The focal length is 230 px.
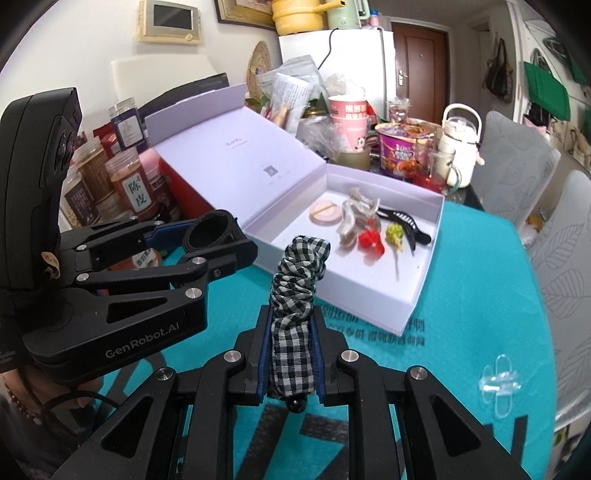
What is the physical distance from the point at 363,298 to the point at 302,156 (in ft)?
0.898

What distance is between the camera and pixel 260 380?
0.069m

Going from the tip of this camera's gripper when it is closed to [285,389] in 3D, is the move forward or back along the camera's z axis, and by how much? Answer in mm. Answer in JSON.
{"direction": "back", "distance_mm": 42}

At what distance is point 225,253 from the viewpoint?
129 millimetres

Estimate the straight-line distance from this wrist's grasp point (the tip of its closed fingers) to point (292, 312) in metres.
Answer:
0.027

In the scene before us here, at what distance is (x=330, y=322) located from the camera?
24.0 centimetres

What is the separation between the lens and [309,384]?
0.088 meters

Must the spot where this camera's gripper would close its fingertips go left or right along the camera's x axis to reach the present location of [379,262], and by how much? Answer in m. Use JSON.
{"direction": "right", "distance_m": 0.117}

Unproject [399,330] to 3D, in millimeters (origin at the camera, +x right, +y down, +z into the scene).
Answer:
(114, 82, 209)

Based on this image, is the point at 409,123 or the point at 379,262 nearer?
the point at 379,262

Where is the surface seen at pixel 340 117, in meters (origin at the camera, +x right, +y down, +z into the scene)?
(0.107, -0.286, 0.416)

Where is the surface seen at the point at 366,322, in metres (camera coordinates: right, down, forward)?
(0.084, 0.078, 0.233)

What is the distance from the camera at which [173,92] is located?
1.084 feet

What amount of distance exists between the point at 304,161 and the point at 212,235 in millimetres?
269

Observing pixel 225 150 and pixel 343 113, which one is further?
pixel 343 113

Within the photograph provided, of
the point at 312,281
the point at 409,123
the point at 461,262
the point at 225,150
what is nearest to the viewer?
the point at 312,281

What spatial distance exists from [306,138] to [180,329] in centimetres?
43.5

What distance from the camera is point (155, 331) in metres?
0.069

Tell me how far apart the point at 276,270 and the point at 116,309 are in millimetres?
226

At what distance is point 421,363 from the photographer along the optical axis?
0.185 m

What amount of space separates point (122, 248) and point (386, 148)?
0.507 metres

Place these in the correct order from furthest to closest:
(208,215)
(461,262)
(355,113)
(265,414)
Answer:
(355,113) → (461,262) → (265,414) → (208,215)

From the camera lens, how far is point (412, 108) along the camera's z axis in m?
2.713

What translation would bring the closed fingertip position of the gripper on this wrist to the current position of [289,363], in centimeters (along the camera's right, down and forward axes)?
(-0.2, 1.3, -3.6)

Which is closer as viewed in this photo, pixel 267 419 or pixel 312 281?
pixel 312 281

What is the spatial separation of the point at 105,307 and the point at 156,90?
0.594m

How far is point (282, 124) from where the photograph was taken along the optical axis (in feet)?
1.444
